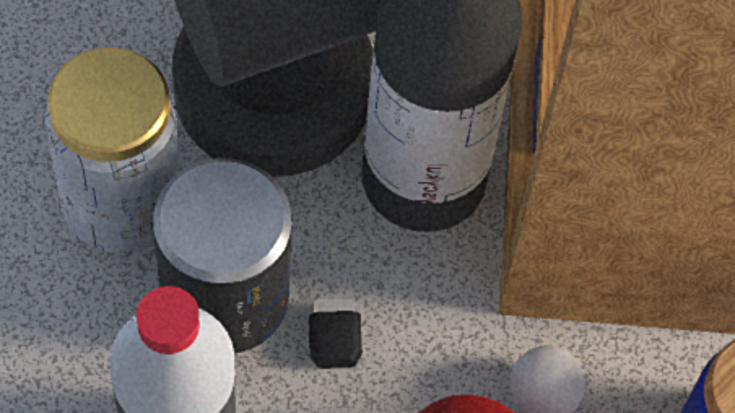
The surface at x=153, y=296 and the jar @ x=111, y=145 are 5.3 in apart.
The estimated depth of the jar @ x=111, y=145 from the camera is 43.8 in.
The surface at x=153, y=296 has a depth from the camera of 39.6 in.
The depth at the surface at x=717, y=272 is 45.1 in.
Given the surface at x=148, y=30 and the surface at x=602, y=99, the farther one from the lens is the surface at x=148, y=30.
